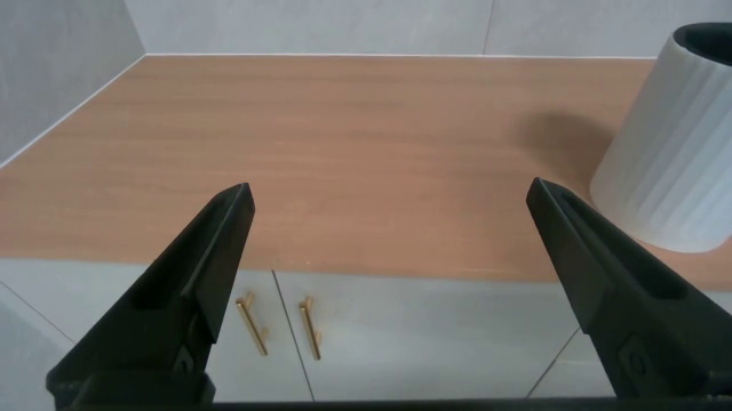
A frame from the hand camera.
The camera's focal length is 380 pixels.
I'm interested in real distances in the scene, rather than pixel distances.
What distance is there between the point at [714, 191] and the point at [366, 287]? 34.3 cm
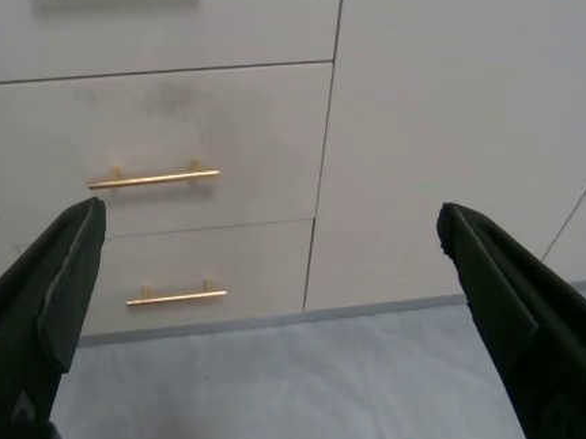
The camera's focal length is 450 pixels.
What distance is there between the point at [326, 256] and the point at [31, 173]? 42.2 cm
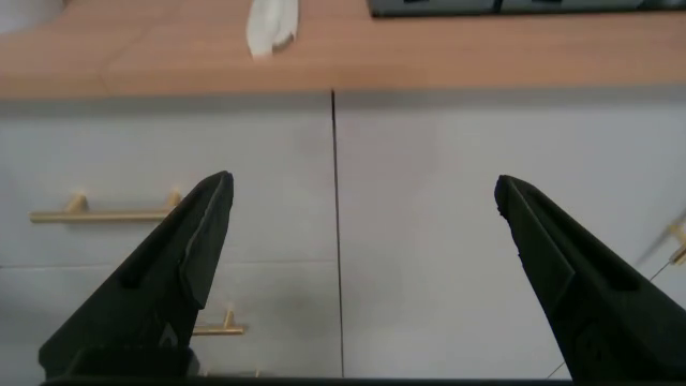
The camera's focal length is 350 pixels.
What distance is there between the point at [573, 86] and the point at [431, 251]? 23.0 cm
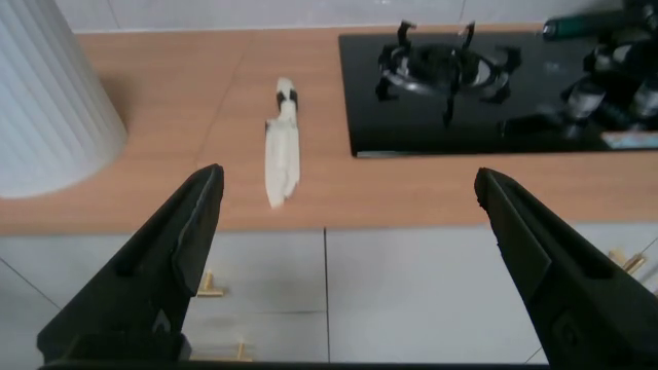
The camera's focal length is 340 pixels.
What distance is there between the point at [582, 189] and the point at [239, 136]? 42.2 cm
